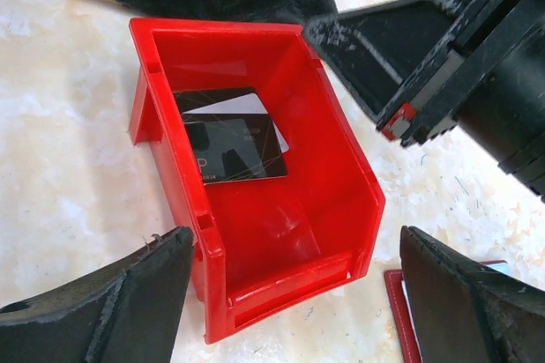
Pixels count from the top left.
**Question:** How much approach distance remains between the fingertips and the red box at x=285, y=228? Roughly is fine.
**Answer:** About 8 centimetres

